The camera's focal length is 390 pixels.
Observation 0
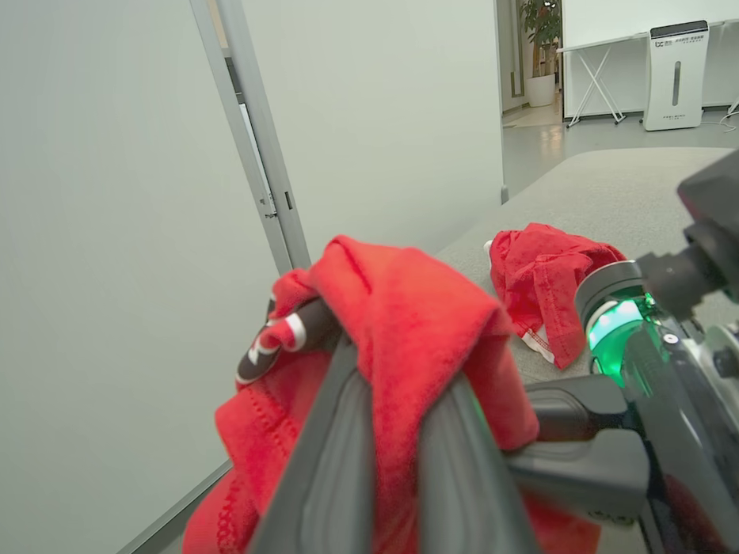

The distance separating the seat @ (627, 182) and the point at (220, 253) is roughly 84 centimetres.
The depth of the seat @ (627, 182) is 81 centimetres.
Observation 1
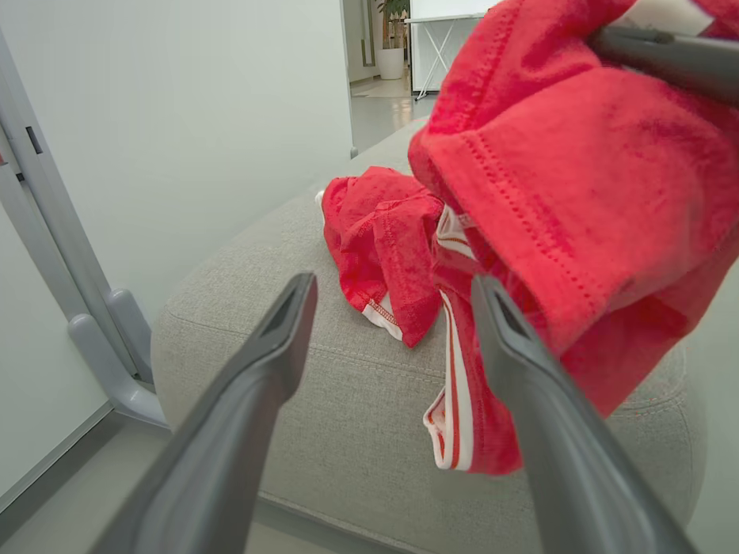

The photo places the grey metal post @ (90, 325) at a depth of 58 centimetres.
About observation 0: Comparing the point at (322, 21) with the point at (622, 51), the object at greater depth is the point at (622, 51).
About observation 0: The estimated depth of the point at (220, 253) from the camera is 66 centimetres.
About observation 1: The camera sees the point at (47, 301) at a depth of 54 centimetres.
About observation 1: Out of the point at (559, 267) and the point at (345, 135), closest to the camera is the point at (559, 267).
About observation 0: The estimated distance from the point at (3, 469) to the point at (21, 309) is 21 centimetres.
